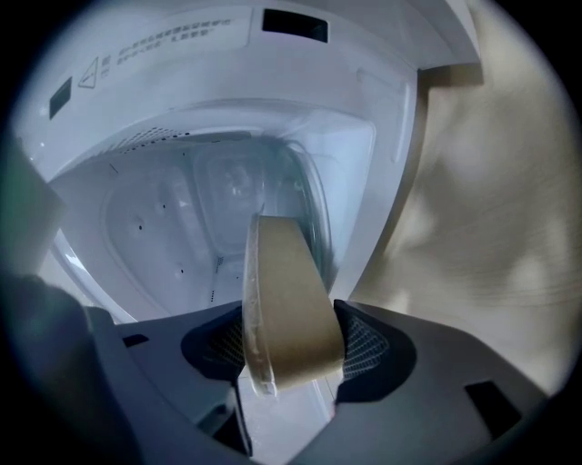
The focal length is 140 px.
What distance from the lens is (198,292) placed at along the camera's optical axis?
0.797 feet

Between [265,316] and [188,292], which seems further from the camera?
[188,292]

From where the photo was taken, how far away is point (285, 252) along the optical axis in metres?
0.104

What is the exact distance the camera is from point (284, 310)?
73mm

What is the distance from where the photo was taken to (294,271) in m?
0.096

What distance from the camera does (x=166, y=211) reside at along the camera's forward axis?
0.184m

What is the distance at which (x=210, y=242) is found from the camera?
0.309 meters

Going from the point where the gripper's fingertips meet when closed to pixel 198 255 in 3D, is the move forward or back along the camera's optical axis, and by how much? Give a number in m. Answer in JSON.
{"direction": "forward", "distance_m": 0.170}

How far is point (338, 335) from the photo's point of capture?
65 mm

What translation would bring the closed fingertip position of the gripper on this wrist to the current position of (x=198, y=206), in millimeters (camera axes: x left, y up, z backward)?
(191, 110, -144)

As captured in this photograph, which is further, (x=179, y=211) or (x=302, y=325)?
(x=179, y=211)

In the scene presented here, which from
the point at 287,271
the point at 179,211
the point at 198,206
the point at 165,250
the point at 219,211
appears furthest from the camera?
the point at 219,211

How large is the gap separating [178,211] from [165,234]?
5.3 cm

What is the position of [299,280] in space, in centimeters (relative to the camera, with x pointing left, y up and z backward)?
(-0.4, -3.2, -9.1)

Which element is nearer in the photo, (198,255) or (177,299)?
(177,299)

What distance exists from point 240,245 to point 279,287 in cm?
30.5

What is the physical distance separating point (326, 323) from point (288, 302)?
0.083 ft

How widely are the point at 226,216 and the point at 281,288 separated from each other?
276 millimetres

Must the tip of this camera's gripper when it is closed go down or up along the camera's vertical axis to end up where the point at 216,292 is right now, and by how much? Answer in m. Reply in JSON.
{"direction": "down", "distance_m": 0.079}

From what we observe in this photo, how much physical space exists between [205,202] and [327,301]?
296 millimetres

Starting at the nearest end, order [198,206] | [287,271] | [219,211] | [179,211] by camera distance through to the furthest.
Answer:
[287,271] → [179,211] → [198,206] → [219,211]

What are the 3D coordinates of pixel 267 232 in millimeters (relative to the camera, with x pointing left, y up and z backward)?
(22, 1, -115)

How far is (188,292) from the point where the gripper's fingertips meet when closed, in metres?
0.234

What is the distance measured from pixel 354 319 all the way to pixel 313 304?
1.03 inches

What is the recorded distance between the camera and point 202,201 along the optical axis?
0.252 metres

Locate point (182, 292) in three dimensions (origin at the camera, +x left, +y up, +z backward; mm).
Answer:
(207, -110, -202)

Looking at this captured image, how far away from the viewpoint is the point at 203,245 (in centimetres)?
28.9
